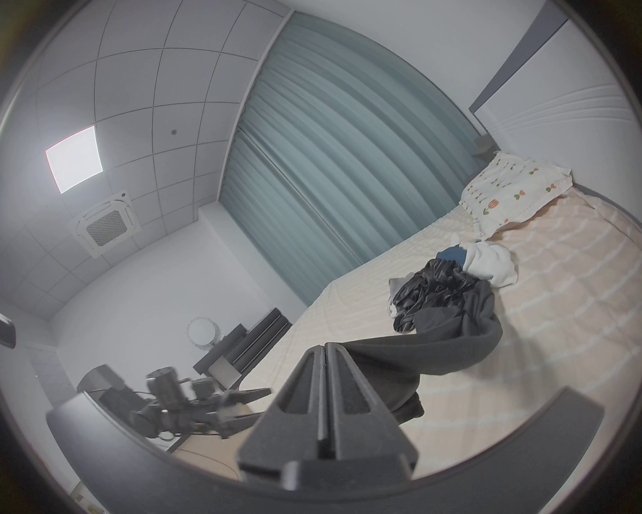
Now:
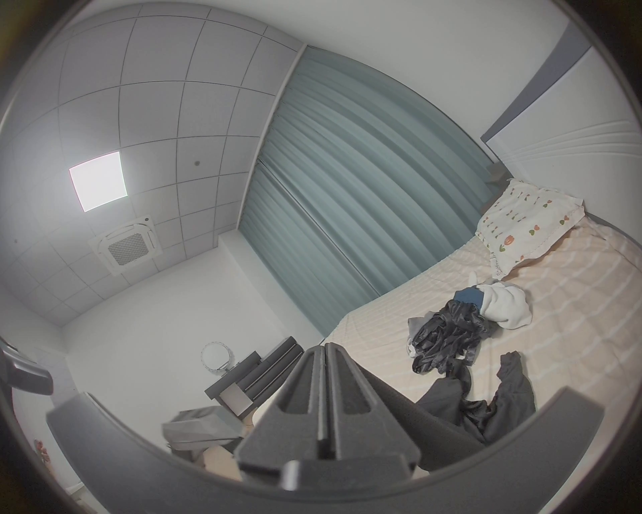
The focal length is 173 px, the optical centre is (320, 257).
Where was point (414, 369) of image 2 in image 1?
[396, 329]
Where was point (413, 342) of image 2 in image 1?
[394, 301]
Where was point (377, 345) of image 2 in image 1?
[358, 309]
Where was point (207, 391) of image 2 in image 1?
[195, 366]
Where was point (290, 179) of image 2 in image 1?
[272, 146]
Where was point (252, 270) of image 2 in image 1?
[234, 243]
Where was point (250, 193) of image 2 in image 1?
[230, 163]
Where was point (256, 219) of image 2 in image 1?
[237, 190]
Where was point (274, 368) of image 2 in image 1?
[260, 340]
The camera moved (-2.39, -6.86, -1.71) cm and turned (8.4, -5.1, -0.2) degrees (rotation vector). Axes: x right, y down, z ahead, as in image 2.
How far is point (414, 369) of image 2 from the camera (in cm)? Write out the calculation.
Same point in image 1: (396, 329)
Lens distortion: too large to triangulate
Depth by eye ≈ 48.7 cm
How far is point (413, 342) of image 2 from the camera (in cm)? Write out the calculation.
Same point in image 1: (394, 301)
Lens distortion: too large to triangulate
Depth by eye ≈ 53.5 cm
